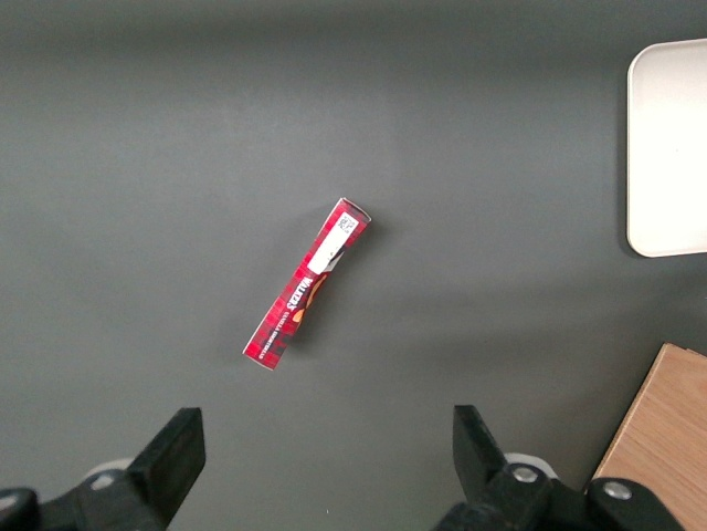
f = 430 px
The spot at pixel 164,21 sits 512 mm from the camera.
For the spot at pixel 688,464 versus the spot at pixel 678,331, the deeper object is the spot at pixel 678,331.
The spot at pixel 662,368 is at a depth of 560 mm.
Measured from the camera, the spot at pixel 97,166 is 539 mm away.
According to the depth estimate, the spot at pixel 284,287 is 556 mm from the camera.
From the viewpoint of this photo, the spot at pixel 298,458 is 608 mm away.
